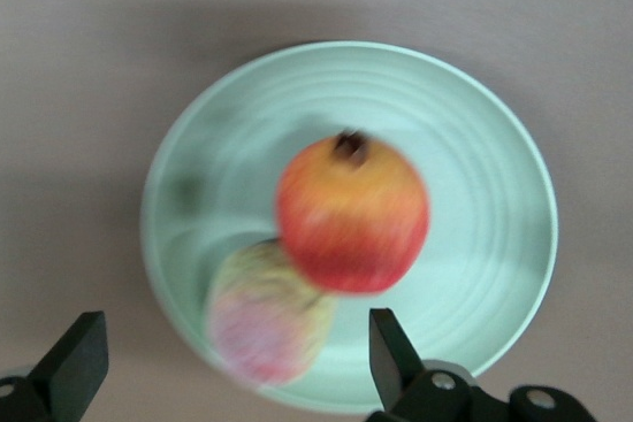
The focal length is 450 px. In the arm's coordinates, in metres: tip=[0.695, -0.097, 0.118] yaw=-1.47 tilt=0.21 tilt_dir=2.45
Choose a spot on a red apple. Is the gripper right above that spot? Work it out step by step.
Red apple: at (352, 199)
Where the gripper would land: (275, 204)
Gap right in the picture ~ 0.043 m
Gap up in the picture ~ 0.030 m
Picture right, in the arm's axes = (cos(yaw), sin(yaw)) = (cos(-1.47), sin(-1.47)) = (0.101, -0.995)
Picture up, in the arm's axes = (-sin(yaw), cos(yaw)) = (0.995, 0.101)
Move = gap right * picture right + gap up * picture up = 0.043 * (0.101, -0.995) + 0.030 * (0.995, 0.101) = (0.034, -0.040) m
New position = tip + move = (0.695, -0.097) + (0.034, -0.040) = (0.729, -0.137) m
Distance to move = sqrt(0.034**2 + (-0.040)**2) = 0.052 m
Lined up (within 0.02 m)? 0.052 >= 0.02, so no
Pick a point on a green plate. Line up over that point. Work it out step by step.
Green plate: at (473, 291)
Where the gripper would land: (275, 204)
Gap right in the picture ~ 0.120 m
Gap up in the picture ~ -0.050 m
Picture right, in the arm's axes = (cos(yaw), sin(yaw)) = (cos(-1.47), sin(-1.47)) = (0.101, -0.995)
Picture up, in the arm's axes = (-sin(yaw), cos(yaw)) = (0.995, 0.101)
Move = gap right * picture right + gap up * picture up = 0.120 * (0.101, -0.995) + (-0.050) * (0.995, 0.101) = (-0.038, -0.124) m
New position = tip + move = (0.695, -0.097) + (-0.038, -0.124) = (0.657, -0.221) m
Distance to move = sqrt((-0.038)**2 + (-0.124)**2) = 0.130 m
Lined up to begin with (within 0.02 m)? 0.130 >= 0.02, so no
